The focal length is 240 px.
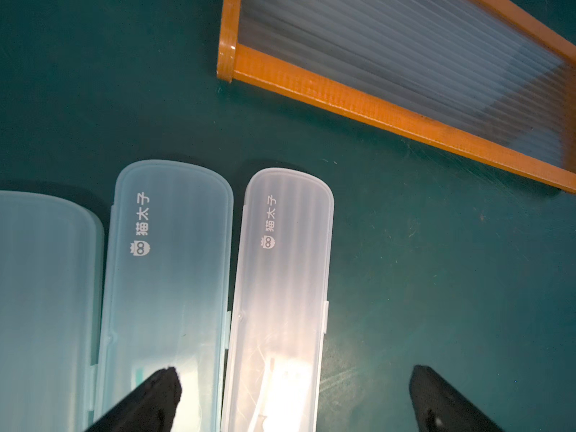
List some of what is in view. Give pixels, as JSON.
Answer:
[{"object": "loose clear case", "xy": [283, 280]}]

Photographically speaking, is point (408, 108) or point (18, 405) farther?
point (408, 108)

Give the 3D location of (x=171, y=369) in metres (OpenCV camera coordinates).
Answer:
(-0.044, 0.054, 0.090)

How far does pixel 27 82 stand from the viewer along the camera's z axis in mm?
159

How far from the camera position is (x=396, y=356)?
0.729 ft

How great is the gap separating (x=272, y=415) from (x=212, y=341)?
0.240 feet

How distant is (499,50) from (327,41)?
8.90 inches

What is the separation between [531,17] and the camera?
29.4cm

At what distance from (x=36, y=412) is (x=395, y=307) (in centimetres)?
26.3

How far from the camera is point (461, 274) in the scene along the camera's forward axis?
257 millimetres

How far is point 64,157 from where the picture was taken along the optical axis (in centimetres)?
16.1

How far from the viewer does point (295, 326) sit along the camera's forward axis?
0.183 m

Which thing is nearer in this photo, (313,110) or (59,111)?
(59,111)

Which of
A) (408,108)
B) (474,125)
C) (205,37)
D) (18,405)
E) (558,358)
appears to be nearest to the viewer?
(18,405)

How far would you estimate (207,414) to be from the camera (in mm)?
163

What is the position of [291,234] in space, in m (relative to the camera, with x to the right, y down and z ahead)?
(0.003, 0.014, 0.187)

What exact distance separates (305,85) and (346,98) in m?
0.037

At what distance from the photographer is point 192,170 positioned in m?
0.170
